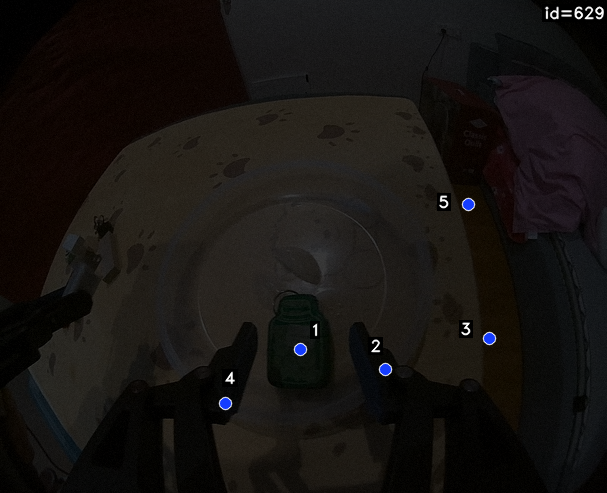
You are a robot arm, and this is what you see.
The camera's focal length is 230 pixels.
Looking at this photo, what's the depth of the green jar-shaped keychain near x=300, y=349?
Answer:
Looks like 14.7 centimetres.
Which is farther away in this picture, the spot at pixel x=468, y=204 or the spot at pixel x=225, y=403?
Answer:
The spot at pixel x=468, y=204 is farther.
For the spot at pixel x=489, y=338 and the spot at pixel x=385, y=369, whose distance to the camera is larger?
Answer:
The spot at pixel x=489, y=338, it's more distant.
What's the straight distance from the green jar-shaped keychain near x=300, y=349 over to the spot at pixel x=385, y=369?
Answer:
It's about 7.5 centimetres.
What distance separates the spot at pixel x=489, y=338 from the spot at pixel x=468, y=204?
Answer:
I'd say 71.9 centimetres.
